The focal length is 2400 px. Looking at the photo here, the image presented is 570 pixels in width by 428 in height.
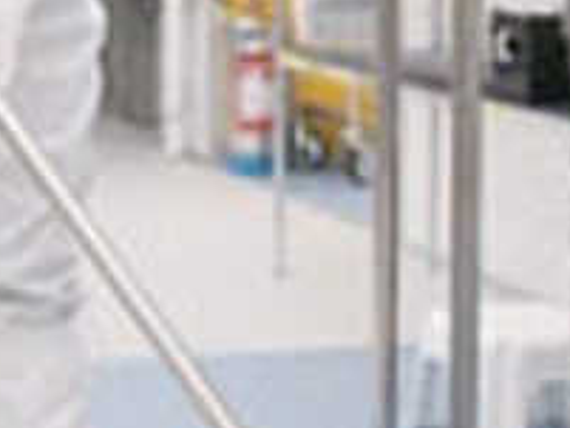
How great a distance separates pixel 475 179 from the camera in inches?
145

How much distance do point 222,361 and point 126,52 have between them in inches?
146

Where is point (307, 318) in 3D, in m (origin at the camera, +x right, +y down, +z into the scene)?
(0.05, 0.22, 5.11)

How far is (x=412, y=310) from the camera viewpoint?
5238mm

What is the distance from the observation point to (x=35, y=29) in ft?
9.47

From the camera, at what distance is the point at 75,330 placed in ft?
9.88

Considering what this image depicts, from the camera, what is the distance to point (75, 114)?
2.93m

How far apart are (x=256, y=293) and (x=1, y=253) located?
97.2 inches

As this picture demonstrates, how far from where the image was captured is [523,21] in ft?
13.6

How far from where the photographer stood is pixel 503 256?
17.3 ft

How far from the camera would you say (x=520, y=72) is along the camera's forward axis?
13.4ft

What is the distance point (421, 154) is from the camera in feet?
18.7

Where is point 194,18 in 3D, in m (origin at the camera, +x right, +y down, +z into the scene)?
(-0.27, -0.59, 7.23)

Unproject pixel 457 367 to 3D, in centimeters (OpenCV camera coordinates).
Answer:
(26, 24, 380)

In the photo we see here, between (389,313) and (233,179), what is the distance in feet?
10.7
